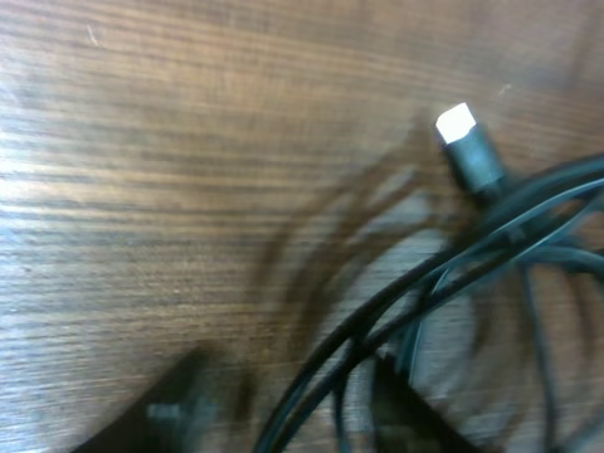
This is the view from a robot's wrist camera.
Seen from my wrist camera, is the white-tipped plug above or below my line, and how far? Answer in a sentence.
In end-effector coordinates, the vertical delta from the gripper's pointing axis to the white-tipped plug is 4.6 centimeters up.
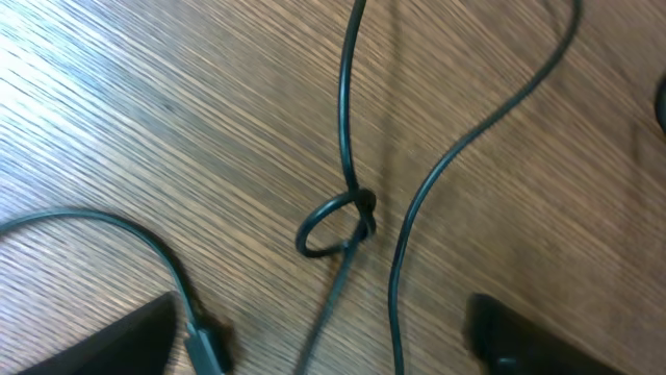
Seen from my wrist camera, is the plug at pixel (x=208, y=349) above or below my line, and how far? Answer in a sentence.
In end-effector coordinates, the vertical delta from the gripper's pointing axis to the plug at pixel (x=208, y=349) is 3.3 centimeters down.
